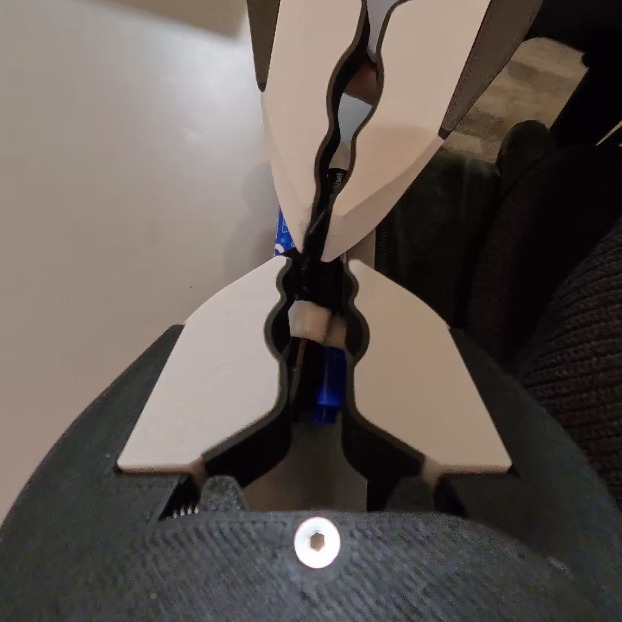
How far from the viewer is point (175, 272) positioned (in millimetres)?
171

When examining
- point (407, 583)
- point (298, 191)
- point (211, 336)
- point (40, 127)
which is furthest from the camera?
point (40, 127)

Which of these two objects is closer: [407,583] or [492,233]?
[407,583]

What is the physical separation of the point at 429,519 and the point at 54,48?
270mm

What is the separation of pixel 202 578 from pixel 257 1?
146mm

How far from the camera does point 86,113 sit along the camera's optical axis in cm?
18.8

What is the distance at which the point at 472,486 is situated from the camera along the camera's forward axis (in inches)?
2.43

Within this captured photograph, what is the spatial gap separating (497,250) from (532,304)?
0.047m

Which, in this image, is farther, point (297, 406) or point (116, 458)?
point (297, 406)

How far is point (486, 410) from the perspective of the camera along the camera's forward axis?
0.240ft

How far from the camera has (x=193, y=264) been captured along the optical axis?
17.4 cm

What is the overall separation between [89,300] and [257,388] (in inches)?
4.55

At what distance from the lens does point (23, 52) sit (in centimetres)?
19.1

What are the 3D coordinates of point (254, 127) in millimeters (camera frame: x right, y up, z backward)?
(-32, 105, -207)

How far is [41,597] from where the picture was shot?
0.052 metres

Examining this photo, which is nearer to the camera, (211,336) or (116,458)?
(116,458)

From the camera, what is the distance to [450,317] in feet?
0.795

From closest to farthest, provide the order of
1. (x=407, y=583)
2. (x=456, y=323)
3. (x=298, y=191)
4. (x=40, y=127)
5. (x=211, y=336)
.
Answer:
(x=407, y=583) → (x=211, y=336) → (x=298, y=191) → (x=40, y=127) → (x=456, y=323)

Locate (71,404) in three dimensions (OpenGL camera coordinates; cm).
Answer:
(-8.9, -3.4, -14.6)

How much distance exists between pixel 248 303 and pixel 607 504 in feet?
0.275

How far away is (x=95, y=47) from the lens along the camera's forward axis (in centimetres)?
20.2

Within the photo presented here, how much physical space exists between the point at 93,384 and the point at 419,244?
0.216m

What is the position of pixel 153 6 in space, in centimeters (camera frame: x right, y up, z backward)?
(-9.6, 18.7, -22.1)
